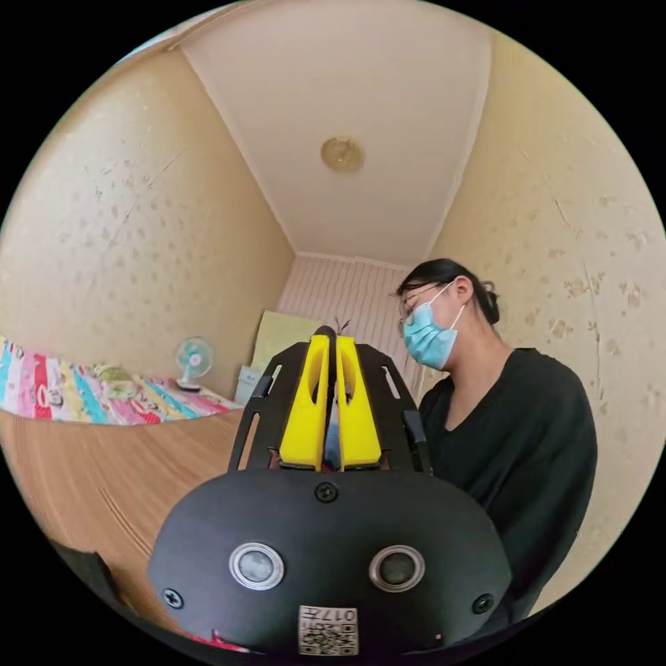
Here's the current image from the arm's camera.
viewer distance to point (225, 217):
208.4 cm.
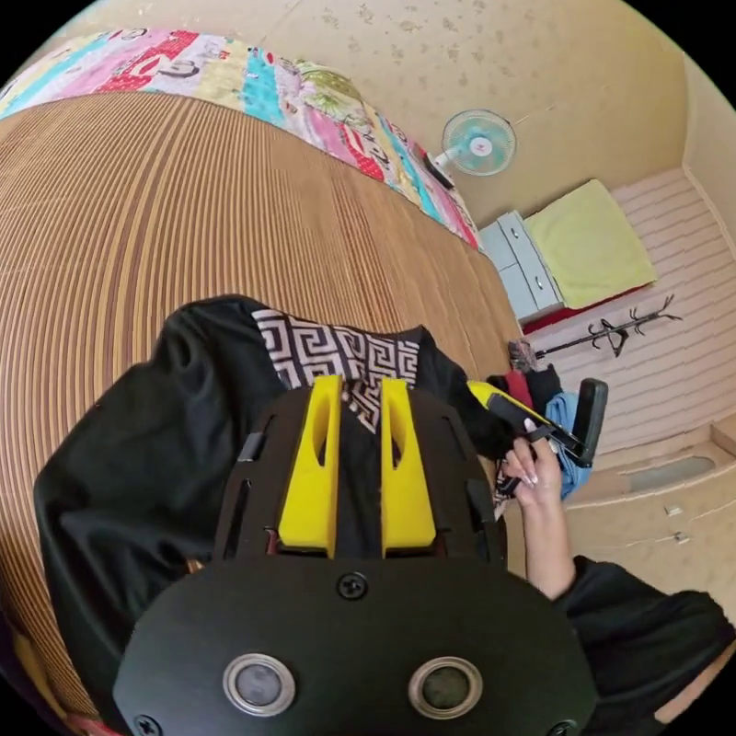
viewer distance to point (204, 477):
19.9 cm.
